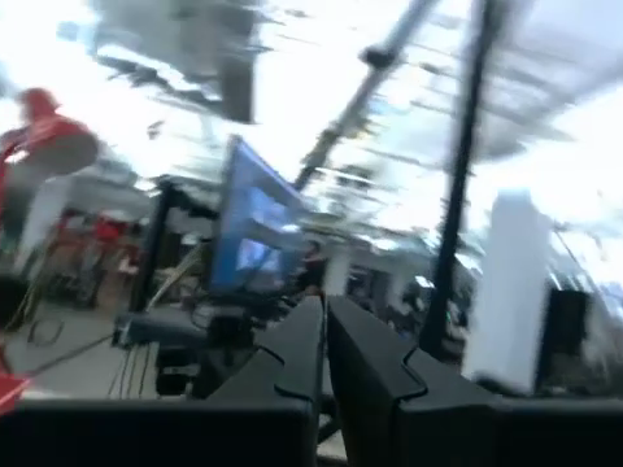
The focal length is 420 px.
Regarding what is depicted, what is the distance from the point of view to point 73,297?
4.286m

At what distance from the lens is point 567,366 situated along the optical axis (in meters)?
4.100

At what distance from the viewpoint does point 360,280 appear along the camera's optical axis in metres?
4.832

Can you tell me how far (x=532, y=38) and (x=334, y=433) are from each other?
3.186 m

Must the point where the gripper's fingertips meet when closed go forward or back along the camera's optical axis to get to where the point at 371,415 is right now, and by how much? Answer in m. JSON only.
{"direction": "back", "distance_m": 0.038}

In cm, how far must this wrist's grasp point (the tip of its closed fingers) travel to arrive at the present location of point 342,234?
476.5

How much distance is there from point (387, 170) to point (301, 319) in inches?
183.78

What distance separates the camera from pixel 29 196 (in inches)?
158.07

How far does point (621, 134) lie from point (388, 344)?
444.0 centimetres

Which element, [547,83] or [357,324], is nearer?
[357,324]

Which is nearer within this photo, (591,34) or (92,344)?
(591,34)

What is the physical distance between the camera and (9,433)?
0.033 metres

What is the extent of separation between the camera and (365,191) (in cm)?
488.3

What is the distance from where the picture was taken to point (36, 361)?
3370 millimetres

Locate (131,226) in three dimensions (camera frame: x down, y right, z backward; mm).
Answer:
(-79, -1990, -4536)

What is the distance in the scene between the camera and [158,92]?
12.763 ft

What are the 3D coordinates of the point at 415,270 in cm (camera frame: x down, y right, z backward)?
(42.5, 118.8, -488.7)

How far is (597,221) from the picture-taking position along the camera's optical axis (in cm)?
446.3

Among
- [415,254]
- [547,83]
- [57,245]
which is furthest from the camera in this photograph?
[415,254]

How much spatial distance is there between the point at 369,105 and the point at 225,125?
145.0cm

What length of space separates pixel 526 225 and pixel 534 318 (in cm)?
91.4

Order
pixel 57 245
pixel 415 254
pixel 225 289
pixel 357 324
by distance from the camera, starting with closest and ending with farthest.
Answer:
pixel 357 324
pixel 225 289
pixel 57 245
pixel 415 254

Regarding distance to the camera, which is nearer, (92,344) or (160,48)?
(160,48)

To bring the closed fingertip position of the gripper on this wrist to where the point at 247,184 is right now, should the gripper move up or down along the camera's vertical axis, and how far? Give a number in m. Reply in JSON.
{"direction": "up", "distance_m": 0.171}

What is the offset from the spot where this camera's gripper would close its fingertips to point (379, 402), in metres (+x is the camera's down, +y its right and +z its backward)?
(0.007, 0.007, 0.041)

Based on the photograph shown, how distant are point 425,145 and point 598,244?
2081 millimetres

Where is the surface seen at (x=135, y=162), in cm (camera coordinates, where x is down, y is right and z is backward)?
(-81.3, -202.4, -472.0)
